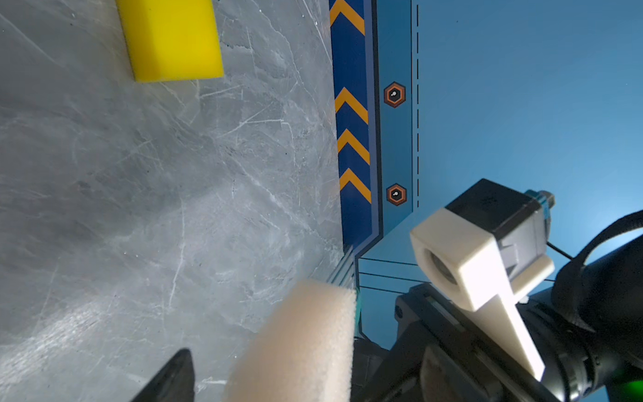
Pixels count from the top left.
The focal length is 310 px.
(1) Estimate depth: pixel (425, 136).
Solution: Approx. 63.3 cm
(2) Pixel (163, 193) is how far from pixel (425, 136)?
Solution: Approx. 52.6 cm
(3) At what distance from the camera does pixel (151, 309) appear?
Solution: Approx. 24.2 cm
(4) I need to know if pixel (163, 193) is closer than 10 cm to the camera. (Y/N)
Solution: N
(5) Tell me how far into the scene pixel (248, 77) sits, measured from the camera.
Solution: Approx. 34.4 cm
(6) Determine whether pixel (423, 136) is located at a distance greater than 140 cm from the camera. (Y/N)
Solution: N
